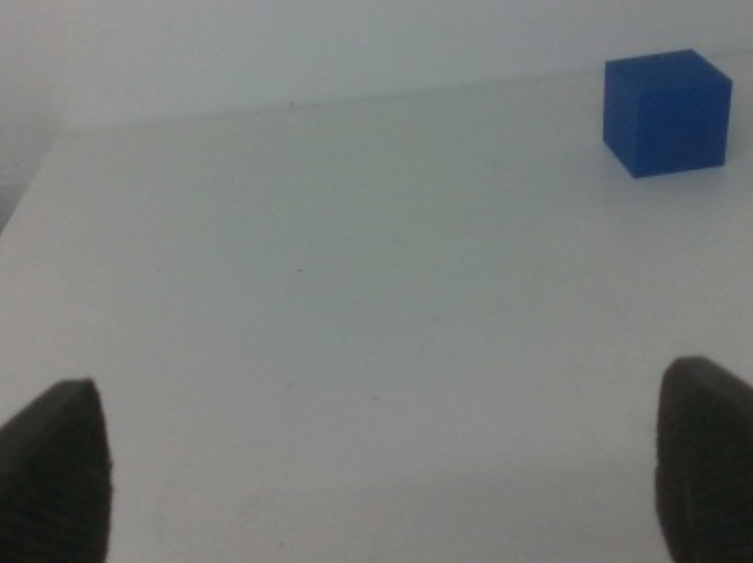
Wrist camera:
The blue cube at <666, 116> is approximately 2.8 inches in width.
